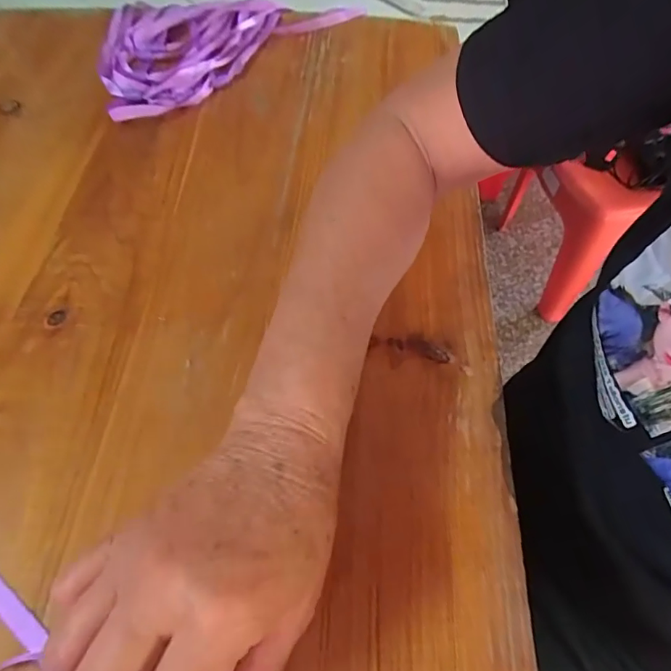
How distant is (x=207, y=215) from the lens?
0.364 m

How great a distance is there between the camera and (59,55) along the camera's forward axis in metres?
0.436

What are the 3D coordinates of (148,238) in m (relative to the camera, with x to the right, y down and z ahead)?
(-0.130, -0.067, 0.348)

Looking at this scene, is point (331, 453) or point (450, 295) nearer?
point (331, 453)

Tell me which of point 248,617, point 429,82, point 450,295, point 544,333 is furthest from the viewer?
point 544,333

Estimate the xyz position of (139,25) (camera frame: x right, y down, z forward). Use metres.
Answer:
(-0.193, -0.306, 0.496)

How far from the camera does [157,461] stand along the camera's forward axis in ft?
0.864

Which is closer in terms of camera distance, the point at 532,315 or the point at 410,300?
the point at 410,300

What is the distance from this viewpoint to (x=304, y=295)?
24.8 centimetres

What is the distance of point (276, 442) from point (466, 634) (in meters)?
0.126

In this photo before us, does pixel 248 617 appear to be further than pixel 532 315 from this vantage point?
No

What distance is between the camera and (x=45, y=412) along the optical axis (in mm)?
282

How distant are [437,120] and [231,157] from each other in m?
0.183

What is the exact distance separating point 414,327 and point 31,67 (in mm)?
405

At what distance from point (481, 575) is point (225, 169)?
32.4cm

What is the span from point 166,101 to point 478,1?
0.447 m

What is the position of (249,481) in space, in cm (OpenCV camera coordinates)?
(-3.4, 5.8, 19.7)

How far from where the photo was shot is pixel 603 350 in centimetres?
28.1

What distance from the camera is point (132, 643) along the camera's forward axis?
0.164 m

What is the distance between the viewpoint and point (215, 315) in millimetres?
319

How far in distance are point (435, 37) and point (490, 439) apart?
1.422 feet

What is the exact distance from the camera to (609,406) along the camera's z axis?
0.930 feet

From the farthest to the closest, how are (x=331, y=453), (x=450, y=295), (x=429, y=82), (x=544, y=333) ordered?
(x=544, y=333) → (x=450, y=295) → (x=429, y=82) → (x=331, y=453)
